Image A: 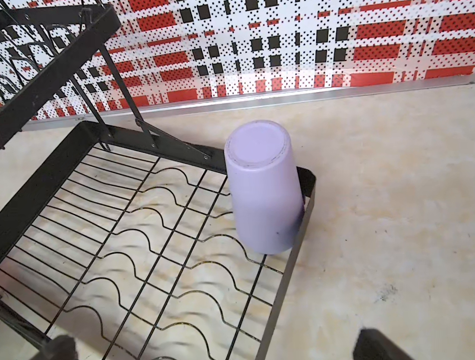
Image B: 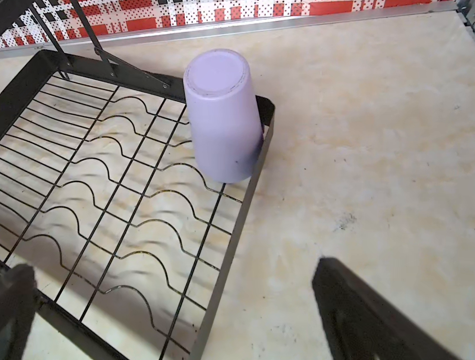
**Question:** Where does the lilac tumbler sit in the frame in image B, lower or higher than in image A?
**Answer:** higher

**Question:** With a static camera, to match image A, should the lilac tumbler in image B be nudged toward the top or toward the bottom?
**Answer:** toward the bottom

